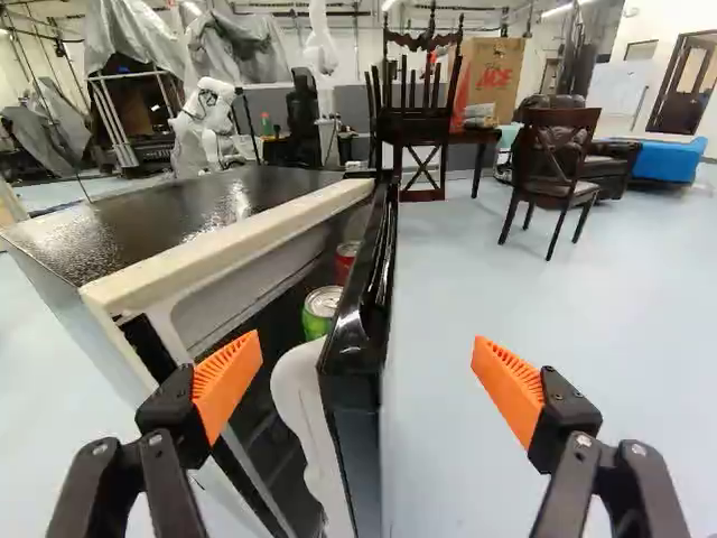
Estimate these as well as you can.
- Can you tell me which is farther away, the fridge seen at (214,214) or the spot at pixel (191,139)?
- the spot at pixel (191,139)
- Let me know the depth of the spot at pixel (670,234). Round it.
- 2.1 m
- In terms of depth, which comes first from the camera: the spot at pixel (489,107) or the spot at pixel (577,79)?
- the spot at pixel (489,107)
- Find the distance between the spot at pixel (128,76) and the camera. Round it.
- 3.6 m
